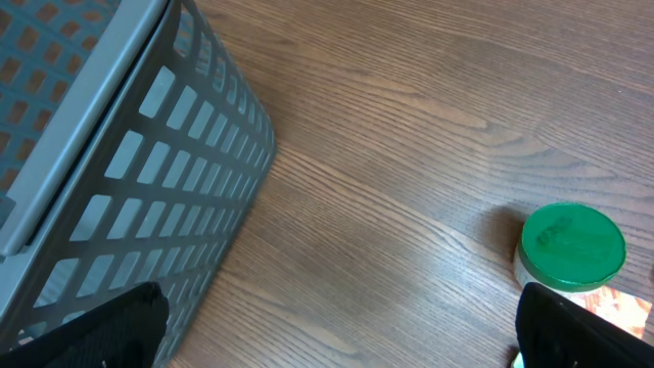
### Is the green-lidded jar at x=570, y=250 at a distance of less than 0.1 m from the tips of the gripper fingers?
no

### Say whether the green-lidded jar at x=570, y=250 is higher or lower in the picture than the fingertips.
higher

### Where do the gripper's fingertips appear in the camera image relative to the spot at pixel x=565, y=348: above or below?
above

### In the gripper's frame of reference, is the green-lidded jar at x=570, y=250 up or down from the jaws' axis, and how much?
down by 0.082 m

